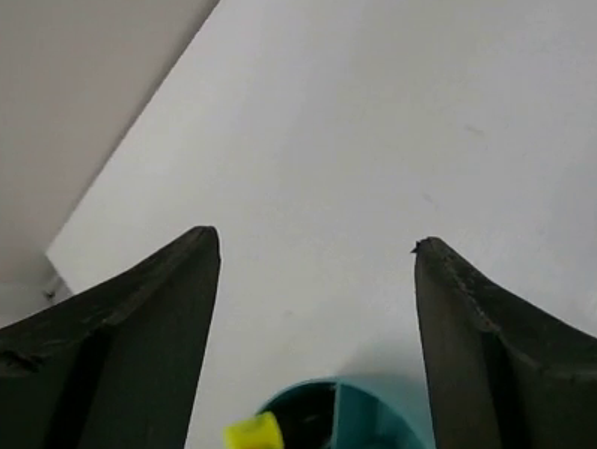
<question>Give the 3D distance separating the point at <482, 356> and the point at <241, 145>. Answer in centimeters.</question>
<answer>That's roughly 50 cm.</answer>
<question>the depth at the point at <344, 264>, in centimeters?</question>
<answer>49 cm.</answer>
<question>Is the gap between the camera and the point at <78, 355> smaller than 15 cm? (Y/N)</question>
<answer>Y.</answer>
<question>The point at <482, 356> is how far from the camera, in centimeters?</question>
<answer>About 8 cm.</answer>
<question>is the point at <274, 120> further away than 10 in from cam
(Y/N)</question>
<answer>Y.</answer>
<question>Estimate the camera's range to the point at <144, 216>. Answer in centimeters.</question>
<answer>Maybe 61 cm.</answer>
